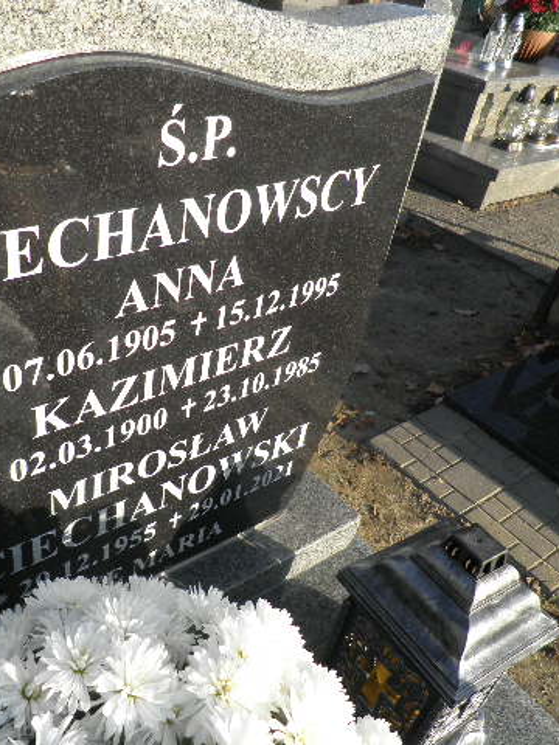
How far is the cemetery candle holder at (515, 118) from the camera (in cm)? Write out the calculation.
Edge pixels: (532, 84), (503, 150)
Physical size ≈ 38.7 cm
Size in the image = √((532 − 503)² + (150 − 84)²) = 72 px
Focal length ≈ 690 px
Depth = focal length × physical size ÷ size in the image = 690 × 38.7 ÷ 72 = 370.9 cm
